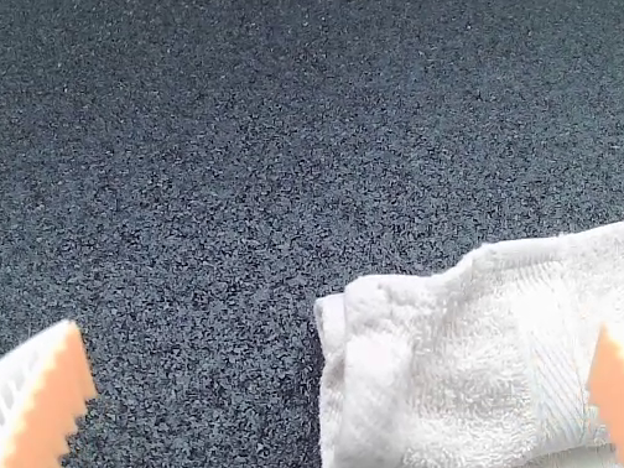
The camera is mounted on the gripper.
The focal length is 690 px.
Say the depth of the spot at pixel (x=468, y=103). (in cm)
29.9 cm.

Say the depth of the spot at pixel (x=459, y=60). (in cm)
31.4 cm.

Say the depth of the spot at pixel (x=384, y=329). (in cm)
17.8 cm.

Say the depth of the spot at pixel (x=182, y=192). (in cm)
26.5 cm.

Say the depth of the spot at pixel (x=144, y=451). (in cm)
21.1 cm.

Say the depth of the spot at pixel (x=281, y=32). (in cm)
31.6 cm.

